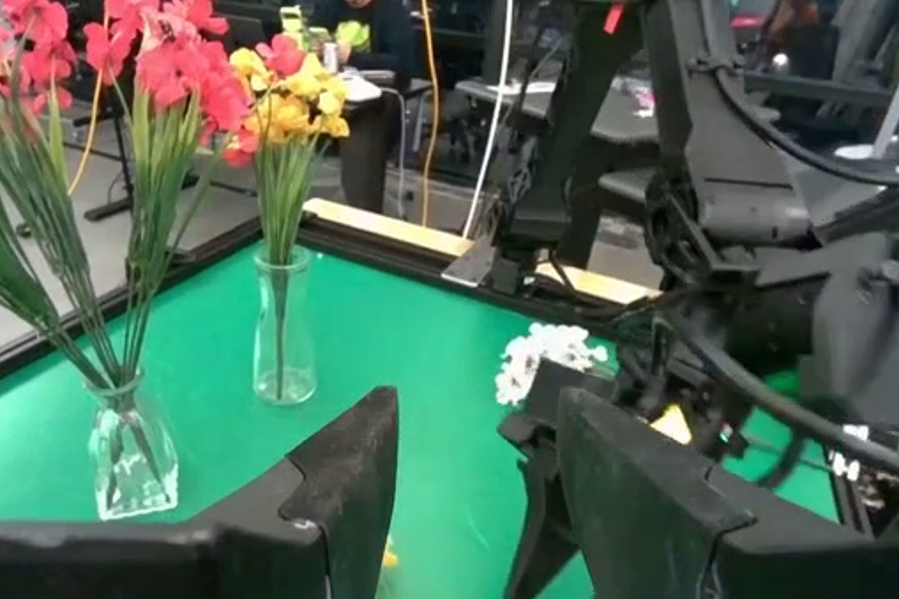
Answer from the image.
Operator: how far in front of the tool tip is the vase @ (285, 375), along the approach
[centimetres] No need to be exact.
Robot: Roughly 38 cm
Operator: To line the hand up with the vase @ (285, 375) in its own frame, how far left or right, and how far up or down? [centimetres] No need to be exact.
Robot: 13 cm to the left and 17 cm down
